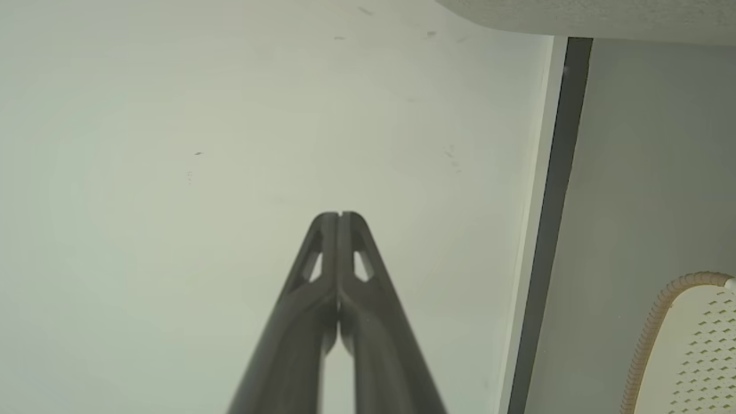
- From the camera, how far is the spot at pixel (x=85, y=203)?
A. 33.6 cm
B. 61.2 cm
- B.
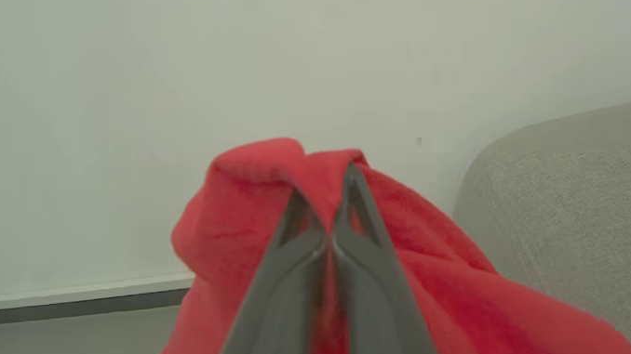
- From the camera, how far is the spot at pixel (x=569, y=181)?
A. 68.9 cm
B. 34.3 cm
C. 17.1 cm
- B.
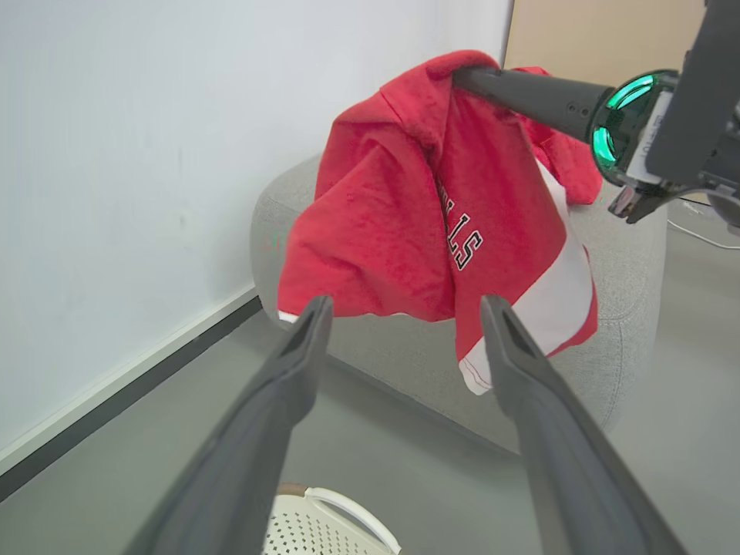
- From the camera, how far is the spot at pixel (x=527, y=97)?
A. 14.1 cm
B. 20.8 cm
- B.
